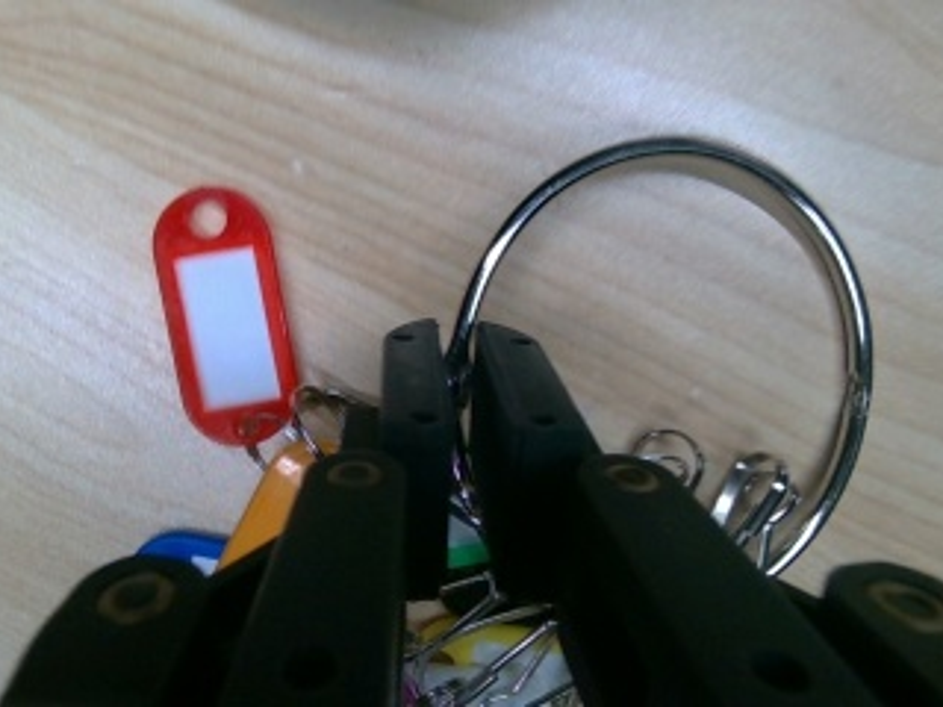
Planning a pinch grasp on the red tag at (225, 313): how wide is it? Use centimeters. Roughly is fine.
It measures about 2 cm.
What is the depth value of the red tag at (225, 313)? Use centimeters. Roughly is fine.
12 cm.
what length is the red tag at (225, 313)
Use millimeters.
Roughly 48 mm.
